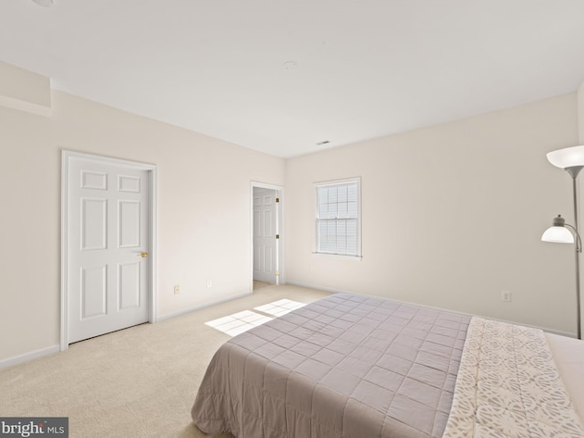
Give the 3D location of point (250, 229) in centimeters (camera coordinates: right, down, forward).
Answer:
(-80, 19, 476)

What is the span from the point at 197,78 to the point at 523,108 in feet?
12.6

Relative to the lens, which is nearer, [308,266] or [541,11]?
[541,11]

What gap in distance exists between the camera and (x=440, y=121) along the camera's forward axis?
11.6 ft

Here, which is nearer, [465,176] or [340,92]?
[340,92]

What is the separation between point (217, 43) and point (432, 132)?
3162 millimetres

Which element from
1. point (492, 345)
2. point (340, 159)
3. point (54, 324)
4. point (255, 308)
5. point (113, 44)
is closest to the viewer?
point (492, 345)

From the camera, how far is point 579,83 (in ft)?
8.53

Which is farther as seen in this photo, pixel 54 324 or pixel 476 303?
pixel 476 303

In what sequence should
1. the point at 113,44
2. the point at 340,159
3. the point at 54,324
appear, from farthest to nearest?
1. the point at 340,159
2. the point at 54,324
3. the point at 113,44

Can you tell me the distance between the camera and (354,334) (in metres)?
1.75

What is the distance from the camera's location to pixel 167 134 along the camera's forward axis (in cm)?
356

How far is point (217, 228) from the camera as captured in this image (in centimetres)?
419

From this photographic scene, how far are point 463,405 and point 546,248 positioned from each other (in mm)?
2996

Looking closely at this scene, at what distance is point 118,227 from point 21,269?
928 mm

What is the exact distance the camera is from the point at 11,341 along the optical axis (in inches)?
92.3

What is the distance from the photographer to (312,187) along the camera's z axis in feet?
16.6

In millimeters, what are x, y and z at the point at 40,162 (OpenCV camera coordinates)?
(-2570, -577, 2529)

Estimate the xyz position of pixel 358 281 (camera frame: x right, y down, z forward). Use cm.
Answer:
(119, 111, 443)

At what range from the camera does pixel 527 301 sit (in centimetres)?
300

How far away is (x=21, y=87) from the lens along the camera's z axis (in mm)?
2316

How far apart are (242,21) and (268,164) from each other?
3339 mm

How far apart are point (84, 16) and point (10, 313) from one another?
8.83 feet
